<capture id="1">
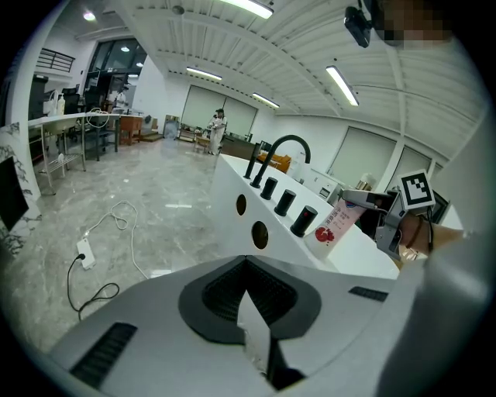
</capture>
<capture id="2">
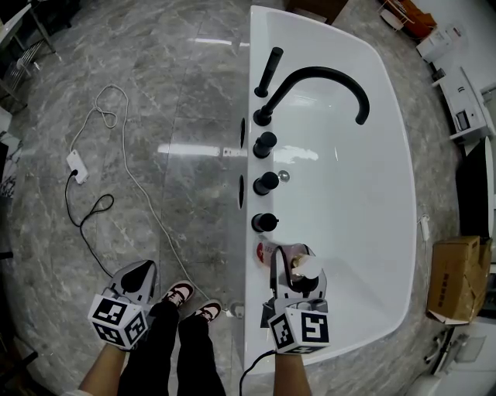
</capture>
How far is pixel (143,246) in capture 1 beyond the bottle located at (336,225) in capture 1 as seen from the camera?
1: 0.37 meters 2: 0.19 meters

1

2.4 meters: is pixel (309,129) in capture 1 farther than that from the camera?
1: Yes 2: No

1

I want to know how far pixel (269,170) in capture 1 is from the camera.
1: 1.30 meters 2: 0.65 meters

1

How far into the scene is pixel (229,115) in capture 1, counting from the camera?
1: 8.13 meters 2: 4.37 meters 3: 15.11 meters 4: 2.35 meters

2

